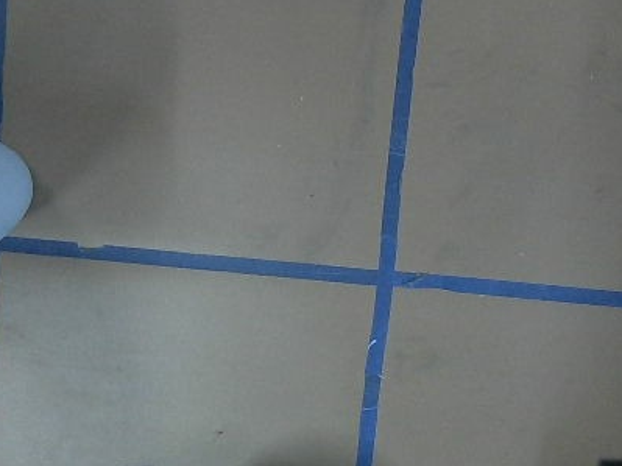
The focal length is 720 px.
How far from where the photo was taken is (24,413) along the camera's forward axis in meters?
0.462

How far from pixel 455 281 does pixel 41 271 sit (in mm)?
254

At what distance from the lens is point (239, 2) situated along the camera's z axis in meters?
0.418

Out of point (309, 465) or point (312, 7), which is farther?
point (309, 465)

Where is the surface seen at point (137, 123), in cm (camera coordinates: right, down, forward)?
(-10.3, -6.5, 43.1)

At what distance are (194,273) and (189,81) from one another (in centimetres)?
11.6

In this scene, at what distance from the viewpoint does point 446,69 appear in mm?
420

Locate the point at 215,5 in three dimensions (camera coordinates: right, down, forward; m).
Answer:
(-0.055, -0.133, 0.418)

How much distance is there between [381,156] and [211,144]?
10.2 centimetres

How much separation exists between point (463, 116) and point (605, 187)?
96mm

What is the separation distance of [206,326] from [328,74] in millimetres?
171

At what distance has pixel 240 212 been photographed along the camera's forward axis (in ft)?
1.434

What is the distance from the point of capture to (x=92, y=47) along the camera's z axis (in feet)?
1.393

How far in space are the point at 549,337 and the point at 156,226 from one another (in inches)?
9.86

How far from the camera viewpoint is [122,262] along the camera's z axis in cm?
44.4

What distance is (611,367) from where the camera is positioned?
44.5 centimetres

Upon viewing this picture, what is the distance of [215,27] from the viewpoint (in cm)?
42.1

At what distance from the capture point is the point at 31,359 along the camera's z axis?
456 mm

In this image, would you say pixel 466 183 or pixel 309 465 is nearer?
pixel 466 183

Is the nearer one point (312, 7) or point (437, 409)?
point (312, 7)

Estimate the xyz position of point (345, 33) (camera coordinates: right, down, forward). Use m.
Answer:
(0.020, -0.117, 0.419)
